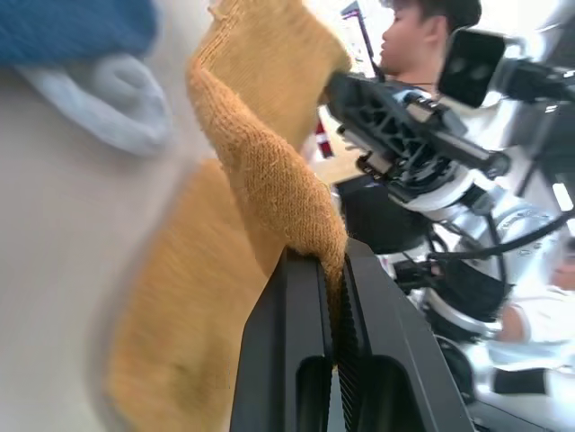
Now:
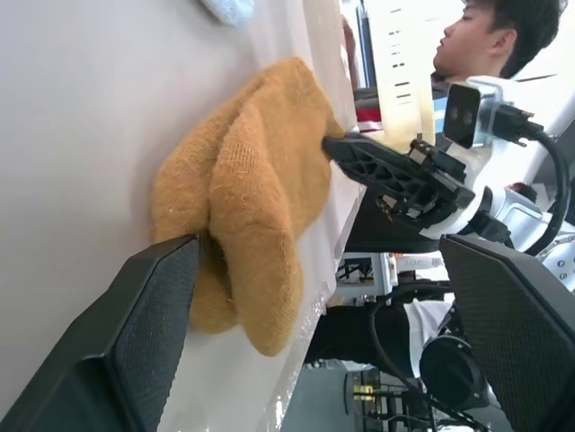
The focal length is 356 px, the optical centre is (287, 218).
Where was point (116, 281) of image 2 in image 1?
on the gripper
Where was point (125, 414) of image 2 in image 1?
on the gripper
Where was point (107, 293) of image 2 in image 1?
on the gripper
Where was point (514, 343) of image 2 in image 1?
on the gripper
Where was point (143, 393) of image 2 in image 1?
on the gripper
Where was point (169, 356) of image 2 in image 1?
on the gripper
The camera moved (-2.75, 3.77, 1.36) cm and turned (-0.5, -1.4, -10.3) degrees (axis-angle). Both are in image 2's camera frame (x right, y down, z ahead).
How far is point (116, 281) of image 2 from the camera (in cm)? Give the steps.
Same point in image 1: it moves with the camera, so can't triangulate
Depth by eye ≈ 7.0 cm
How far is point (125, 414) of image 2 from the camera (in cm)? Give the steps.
Same point in image 1: it moves with the camera, so can't triangulate
Depth by eye ≈ 6.0 cm
